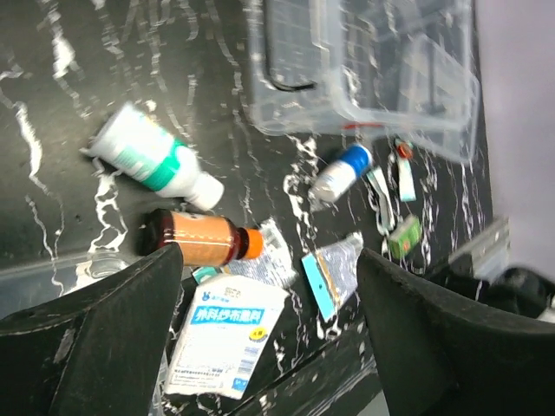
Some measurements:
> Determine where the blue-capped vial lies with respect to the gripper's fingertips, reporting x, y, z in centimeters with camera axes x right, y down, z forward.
(8.1, -6.0, 23.3)
